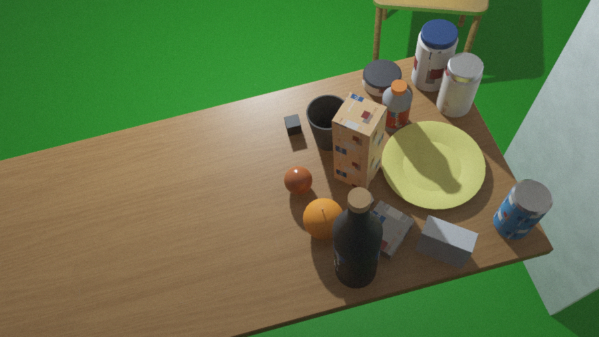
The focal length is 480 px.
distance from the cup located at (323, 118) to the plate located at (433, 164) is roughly 244 mm
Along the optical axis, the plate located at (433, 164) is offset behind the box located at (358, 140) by 160 mm.
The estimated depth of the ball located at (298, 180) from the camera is 922 mm.
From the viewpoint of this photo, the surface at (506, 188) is 934 mm away.
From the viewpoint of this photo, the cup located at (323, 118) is 1007 mm away.
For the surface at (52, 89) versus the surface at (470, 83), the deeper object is the surface at (52, 89).
